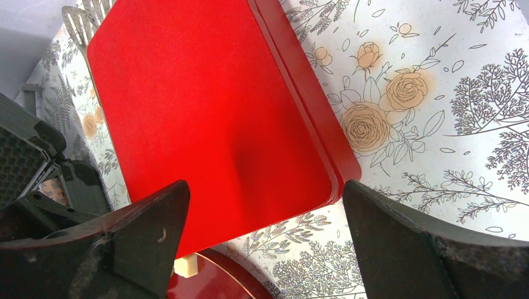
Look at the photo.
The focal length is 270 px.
> Tell me the distance from the camera to the red box lid. (in inches) Round it.
8 inches.
> To center the gripper on the red box lid, go left or right?
Left.
